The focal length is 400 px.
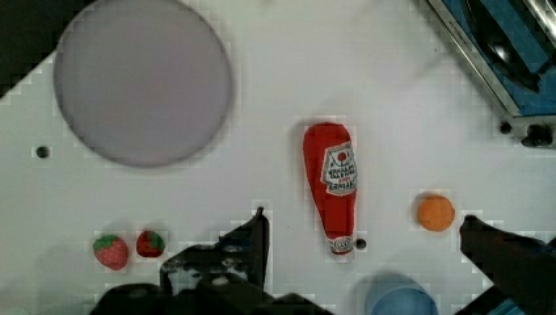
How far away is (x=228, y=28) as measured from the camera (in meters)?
0.548

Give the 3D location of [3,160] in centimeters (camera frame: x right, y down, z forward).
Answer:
(-40.6, 1.1, 58.6)

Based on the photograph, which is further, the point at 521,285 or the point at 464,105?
the point at 464,105

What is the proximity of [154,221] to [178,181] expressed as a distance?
6.8 centimetres

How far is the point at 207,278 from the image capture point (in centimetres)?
10.4

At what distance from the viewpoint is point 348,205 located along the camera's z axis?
0.555m

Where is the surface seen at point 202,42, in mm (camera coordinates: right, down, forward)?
(-109, -147, 539)

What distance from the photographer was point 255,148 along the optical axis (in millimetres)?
596

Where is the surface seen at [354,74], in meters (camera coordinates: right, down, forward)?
(0.103, -0.116, 0.593)

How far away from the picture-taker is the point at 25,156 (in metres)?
0.586

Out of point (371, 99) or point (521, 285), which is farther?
point (371, 99)

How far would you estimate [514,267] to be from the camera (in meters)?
0.133

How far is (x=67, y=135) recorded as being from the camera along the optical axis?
587mm

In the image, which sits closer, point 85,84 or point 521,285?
point 521,285

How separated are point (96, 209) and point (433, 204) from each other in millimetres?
486

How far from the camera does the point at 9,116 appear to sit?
22.99 inches

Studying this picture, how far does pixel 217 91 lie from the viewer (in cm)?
55.3

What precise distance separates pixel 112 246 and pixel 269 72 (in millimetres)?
331

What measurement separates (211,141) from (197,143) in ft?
0.097

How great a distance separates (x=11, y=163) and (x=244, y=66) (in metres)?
0.367

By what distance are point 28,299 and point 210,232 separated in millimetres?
278
